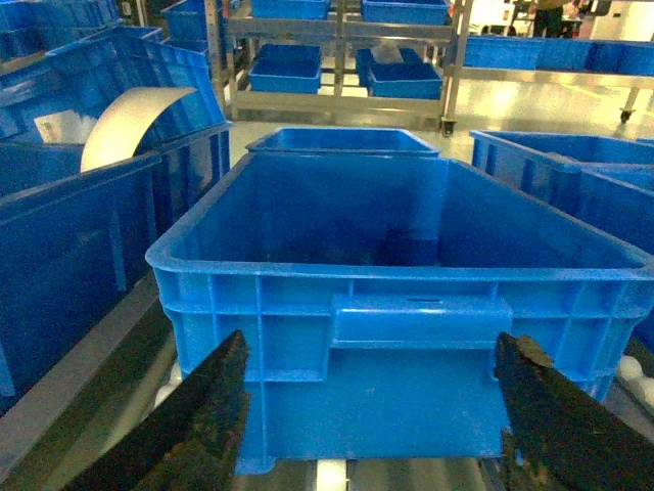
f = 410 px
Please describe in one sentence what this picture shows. A large blue plastic bin stands in the centre, surrounded by other blue containers, with racks holding further blue bins behind it and two dark, blurred gripper fingers at the bottom of the view.
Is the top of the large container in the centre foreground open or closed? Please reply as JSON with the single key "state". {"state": "open"}
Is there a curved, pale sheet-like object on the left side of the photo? Yes, a curved, pale sheet-like object is visible on the left side.
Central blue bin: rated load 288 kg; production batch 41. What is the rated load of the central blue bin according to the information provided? 288 kg
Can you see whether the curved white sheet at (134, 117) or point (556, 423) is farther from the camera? The curved white sheet at (134, 117) lies farther out.
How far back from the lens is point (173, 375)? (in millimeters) Around 400 mm.
